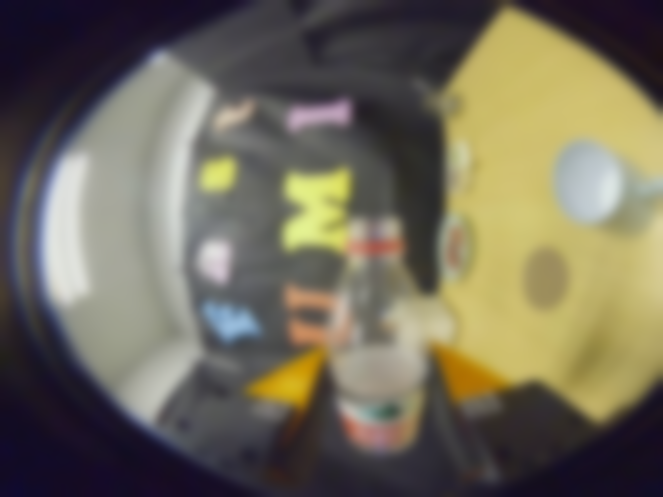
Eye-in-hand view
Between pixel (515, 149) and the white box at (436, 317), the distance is 47.9 centimetres.
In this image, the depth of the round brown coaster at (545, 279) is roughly 18.8 centimetres.
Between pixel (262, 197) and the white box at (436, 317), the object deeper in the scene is pixel (262, 197).
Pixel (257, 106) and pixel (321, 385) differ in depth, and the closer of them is pixel (321, 385).
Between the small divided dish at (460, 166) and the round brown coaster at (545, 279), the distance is 43.4 centimetres.
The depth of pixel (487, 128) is 32.7 centimetres.
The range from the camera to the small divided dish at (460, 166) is 49.5 centimetres.
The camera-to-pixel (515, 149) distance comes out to 24.4 centimetres.
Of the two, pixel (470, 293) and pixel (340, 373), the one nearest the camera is pixel (340, 373).
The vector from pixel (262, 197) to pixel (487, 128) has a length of 88.5 centimetres.
